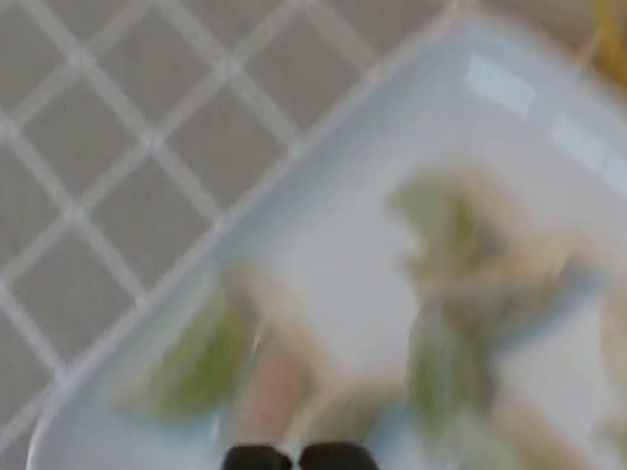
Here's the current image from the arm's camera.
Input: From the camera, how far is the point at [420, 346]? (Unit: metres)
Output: 0.406 metres
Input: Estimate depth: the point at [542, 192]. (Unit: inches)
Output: 16.7 inches
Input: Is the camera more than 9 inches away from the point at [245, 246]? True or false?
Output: True
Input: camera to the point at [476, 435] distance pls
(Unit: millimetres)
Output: 397 millimetres
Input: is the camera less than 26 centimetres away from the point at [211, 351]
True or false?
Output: False
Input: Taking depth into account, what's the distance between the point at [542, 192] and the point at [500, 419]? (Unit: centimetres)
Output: 8.2 centimetres
